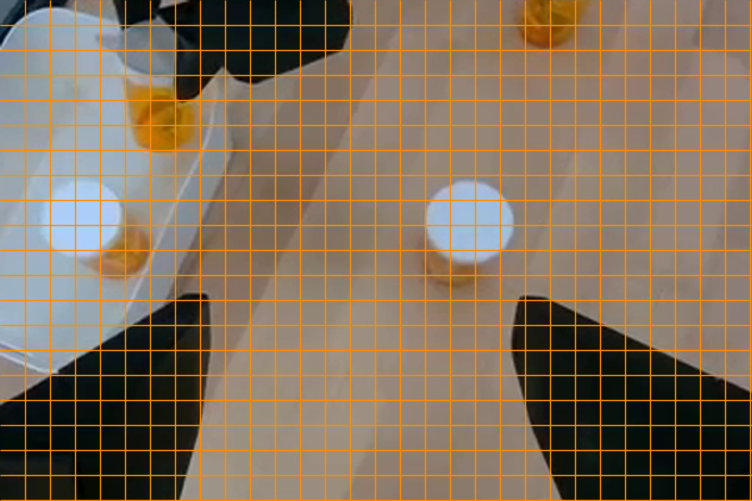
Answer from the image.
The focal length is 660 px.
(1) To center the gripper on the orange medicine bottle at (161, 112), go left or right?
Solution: Left
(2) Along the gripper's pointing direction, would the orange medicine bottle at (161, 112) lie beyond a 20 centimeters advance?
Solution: Yes
